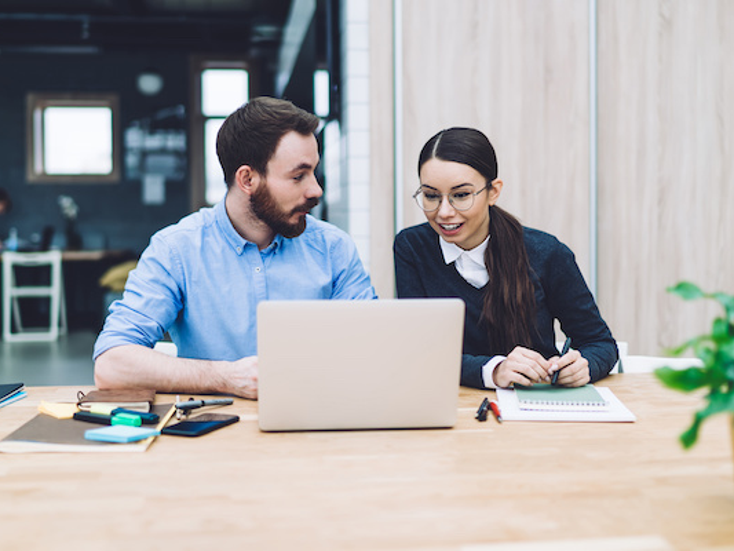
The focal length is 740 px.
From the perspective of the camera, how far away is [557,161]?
3.17m

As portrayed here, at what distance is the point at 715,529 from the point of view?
2.90 feet

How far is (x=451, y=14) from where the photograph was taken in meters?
3.10

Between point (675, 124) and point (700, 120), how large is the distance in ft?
0.36

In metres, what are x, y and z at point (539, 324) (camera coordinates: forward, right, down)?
(2.11, 0.49, 0.14)

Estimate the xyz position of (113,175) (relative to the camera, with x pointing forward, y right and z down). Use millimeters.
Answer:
(9354, -3225, -1271)

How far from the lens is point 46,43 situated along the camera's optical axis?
8811mm

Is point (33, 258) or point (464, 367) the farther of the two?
point (33, 258)

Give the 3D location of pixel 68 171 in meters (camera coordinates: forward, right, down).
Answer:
(9.34, -3.80, -1.32)

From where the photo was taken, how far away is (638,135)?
3.20 metres

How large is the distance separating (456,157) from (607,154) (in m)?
1.48

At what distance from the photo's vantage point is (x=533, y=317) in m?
2.04

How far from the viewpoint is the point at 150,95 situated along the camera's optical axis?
9342 mm

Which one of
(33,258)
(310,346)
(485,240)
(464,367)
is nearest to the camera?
(310,346)

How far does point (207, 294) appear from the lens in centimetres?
197

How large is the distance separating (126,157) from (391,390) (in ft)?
29.0

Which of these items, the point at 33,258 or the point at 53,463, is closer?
the point at 53,463

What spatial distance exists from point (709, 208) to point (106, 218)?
7.82m

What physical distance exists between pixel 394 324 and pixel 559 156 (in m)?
2.16

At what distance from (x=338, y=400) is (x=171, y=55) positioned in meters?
8.99

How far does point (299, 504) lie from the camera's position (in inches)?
38.3

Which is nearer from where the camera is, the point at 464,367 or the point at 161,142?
the point at 464,367

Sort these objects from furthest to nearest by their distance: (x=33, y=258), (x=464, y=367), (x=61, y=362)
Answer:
(x=33, y=258) > (x=61, y=362) > (x=464, y=367)
